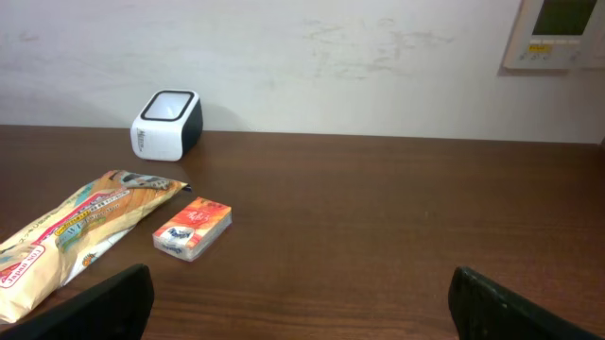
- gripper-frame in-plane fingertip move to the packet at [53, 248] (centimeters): left 23 and down 11
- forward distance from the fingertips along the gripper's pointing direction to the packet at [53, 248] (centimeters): 15
